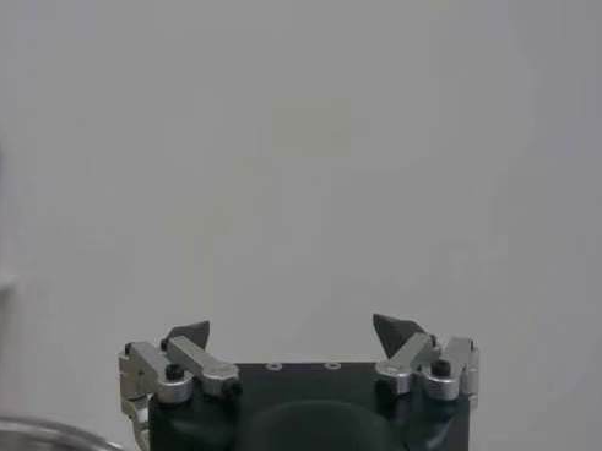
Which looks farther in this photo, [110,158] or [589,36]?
[110,158]

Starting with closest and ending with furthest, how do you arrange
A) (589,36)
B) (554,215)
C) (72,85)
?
(554,215) → (589,36) → (72,85)

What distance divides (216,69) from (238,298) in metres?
0.389

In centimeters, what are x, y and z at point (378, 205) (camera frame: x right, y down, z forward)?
(9.5, -2.5, 51.2)

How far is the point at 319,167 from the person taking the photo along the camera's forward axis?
0.552m

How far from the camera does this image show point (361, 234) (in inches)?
20.00

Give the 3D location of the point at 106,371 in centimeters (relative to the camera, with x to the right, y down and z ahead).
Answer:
(-31.0, 23.2, 61.5)

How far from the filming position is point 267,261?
0.547 metres

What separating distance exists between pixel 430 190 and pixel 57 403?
67.4 cm

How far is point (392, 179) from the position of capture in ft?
1.695

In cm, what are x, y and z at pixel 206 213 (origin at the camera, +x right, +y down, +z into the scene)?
(-14.5, -1.8, 60.9)

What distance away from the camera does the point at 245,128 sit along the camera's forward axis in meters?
0.619

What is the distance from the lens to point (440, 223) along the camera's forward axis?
50.6cm

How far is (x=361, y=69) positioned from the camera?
56.9 cm

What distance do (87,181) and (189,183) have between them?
0.825 feet

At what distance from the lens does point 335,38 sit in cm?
59.6

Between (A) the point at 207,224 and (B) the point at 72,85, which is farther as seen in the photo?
(B) the point at 72,85

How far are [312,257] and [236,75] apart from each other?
0.337 m

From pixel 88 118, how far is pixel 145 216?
0.966 feet

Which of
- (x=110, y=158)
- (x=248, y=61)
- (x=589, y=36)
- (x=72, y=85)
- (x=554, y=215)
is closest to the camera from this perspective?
(x=554, y=215)

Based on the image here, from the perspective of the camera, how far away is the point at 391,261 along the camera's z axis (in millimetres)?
497

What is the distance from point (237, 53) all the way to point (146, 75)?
20.4cm

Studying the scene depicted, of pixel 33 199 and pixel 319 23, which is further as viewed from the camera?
pixel 33 199
